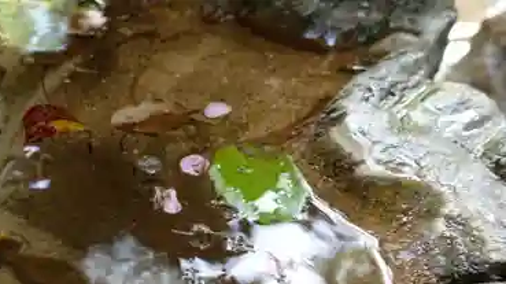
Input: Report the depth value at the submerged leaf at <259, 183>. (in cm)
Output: 57.8
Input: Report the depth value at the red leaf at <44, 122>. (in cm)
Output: 60.7
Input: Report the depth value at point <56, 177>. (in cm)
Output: 58.9
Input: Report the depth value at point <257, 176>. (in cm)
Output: 58.1
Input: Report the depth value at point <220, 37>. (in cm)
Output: 66.5
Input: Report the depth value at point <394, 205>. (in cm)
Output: 56.9
